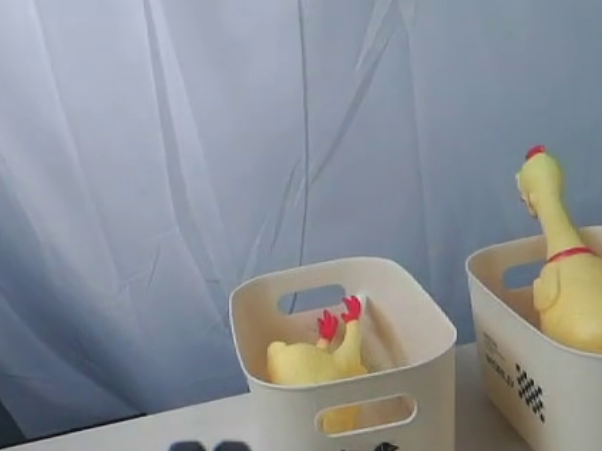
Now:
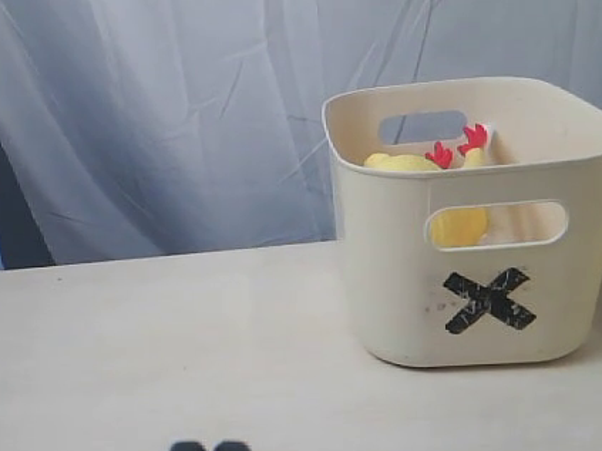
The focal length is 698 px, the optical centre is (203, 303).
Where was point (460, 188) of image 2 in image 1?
[335, 394]
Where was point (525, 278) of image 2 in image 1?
[395, 447]
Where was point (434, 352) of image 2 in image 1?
out of view
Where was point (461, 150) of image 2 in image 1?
[344, 317]
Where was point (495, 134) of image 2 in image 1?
[368, 300]
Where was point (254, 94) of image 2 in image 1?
[173, 267]
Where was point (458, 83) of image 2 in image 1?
[333, 264]
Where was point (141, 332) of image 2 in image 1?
out of view
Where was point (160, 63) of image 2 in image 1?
[90, 250]
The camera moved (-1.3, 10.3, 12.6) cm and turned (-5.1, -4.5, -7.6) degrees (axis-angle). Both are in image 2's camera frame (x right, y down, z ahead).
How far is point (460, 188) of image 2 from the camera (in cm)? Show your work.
Same point in image 1: (335, 394)
Lens distortion: small
Corrected for the turn = (335, 394) rotated by (5.1, 4.5, 7.6) degrees = (382, 353)
Shift in y = 353 - 188 = 165 px
Pixels from centre = 353 - 303 = 50 px
Depth = (focal length × move down - pixels from centre × move ahead) / shift = (698 × 10.3 - 50 × 12.6) / 165 = (7189.4 - 630) / 165 = 6559.4 / 165 = 39.8 cm
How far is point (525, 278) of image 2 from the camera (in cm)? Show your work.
Same point in image 1: (395, 447)
Lens distortion: small
Corrected for the turn = (395, 447) rotated by (5.1, 4.5, 7.6) degrees = (435, 414)
Shift in y = 414 - 278 = 136 px
Pixels from centre = 414 - 303 = 111 px
Depth = (focal length × move down - pixels from centre × move ahead) / shift = (698 × 10.3 - 111 × 12.6) / 136 = (7189.4 - 1398.6) / 136 = 5790.8 / 136 = 42.6 cm
